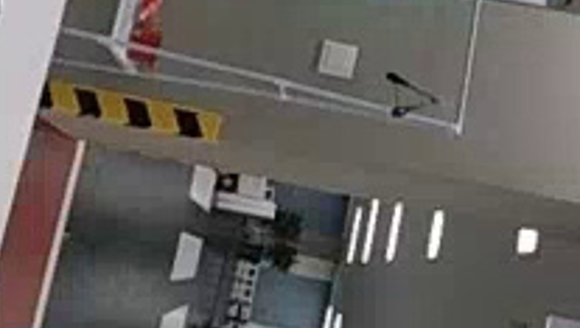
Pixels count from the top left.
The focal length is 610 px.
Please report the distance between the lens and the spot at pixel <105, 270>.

165.2 inches

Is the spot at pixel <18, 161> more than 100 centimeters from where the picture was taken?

nope

